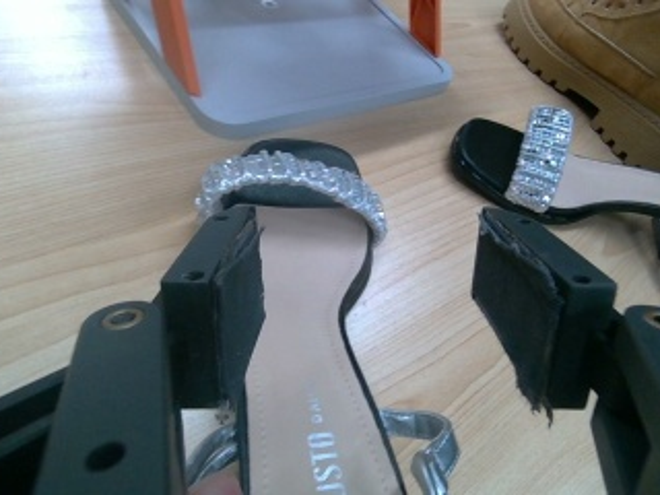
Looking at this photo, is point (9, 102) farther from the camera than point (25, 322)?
Yep

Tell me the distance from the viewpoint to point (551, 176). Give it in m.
The camera's distance to point (551, 176) comes out to 0.299 meters.

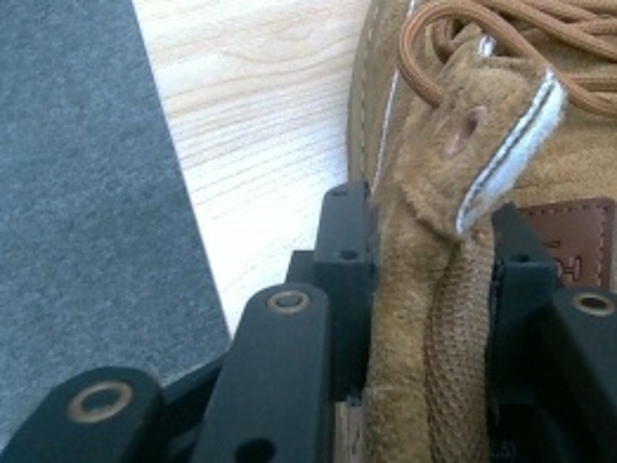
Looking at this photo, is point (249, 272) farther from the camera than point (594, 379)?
Yep

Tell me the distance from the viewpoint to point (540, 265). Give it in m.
The camera's distance to point (540, 265) comes out to 0.075 meters.

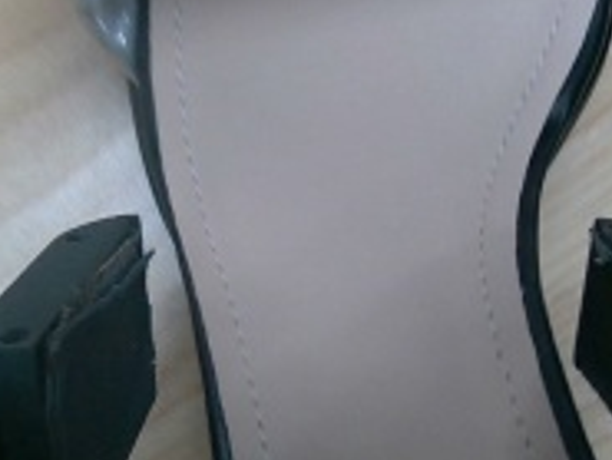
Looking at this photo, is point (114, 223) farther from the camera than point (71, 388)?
Yep

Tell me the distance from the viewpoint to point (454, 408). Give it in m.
The camera's distance to point (454, 408) comes out to 0.093 meters.

